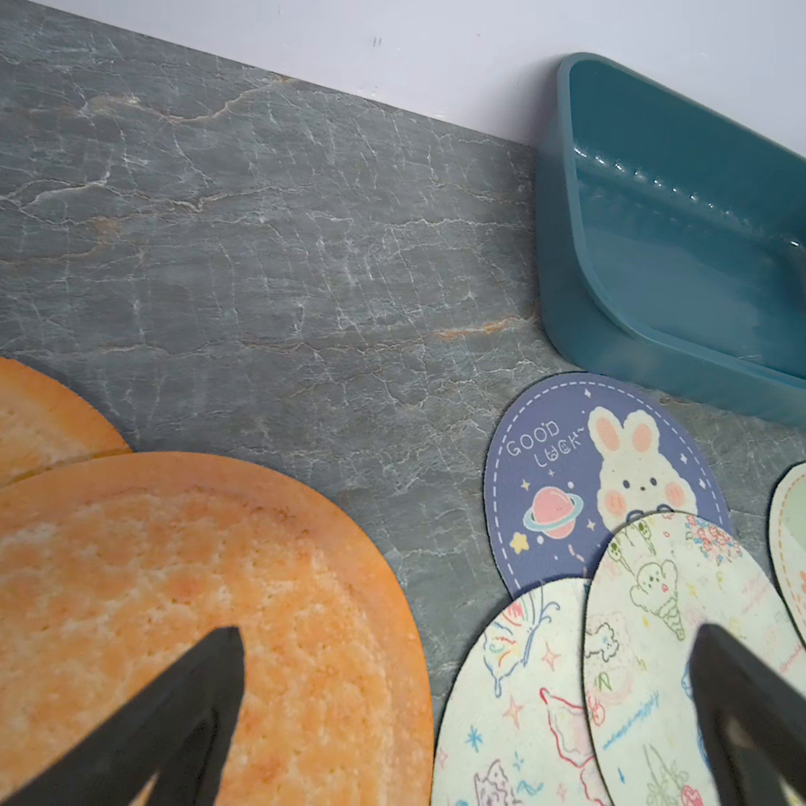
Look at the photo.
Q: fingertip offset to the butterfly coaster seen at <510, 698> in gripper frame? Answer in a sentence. The move is 28 mm to the right, 130 mm down and 70 mm forward.
